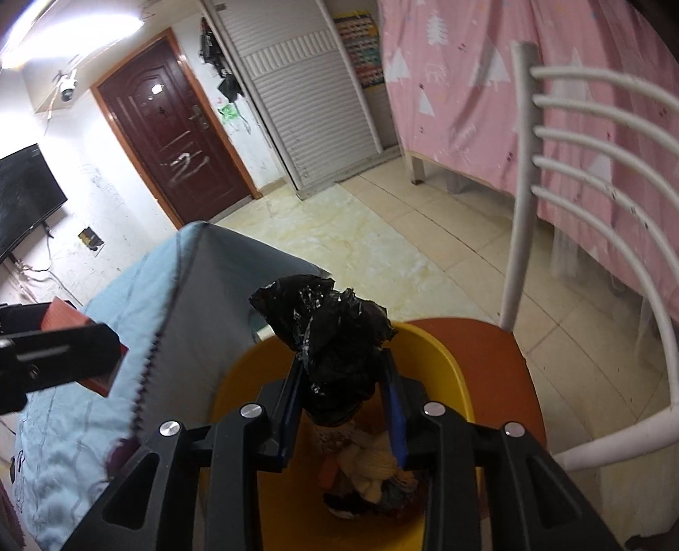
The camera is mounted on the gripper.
Tell me the distance from the viewpoint to pixel (194,258). Answer in centimeters. Answer in a sentence.
Along the camera's viewing axis, pixel (194,258) is 24.1 cm out.

Where along the depth axis is pixel (381,488), counting from the camera in centimeters? Answer in a sentence.
The depth at pixel (381,488) is 24.5 cm.

Tell me the distance from the viewpoint to pixel (153,220). Answer in centimeters. Answer in a sentence.
The distance from the camera to pixel (153,220) is 221.2 cm.

Length of the straight line joining pixel (381,488) and pixel (153,220) in centimeters? Answer in a sentence.
A straight line from pixel (381,488) to pixel (153,220) would be 285.2 cm long.

which is nearer, pixel (364,450) or pixel (375,169)
Answer in a sentence.
Between pixel (364,450) and pixel (375,169), the lens is nearest to pixel (364,450).

What depth would a depth sensor at the camera report for pixel (301,327) in centimeters? Answer in a sentence.
The photo places pixel (301,327) at a depth of 10.9 cm.

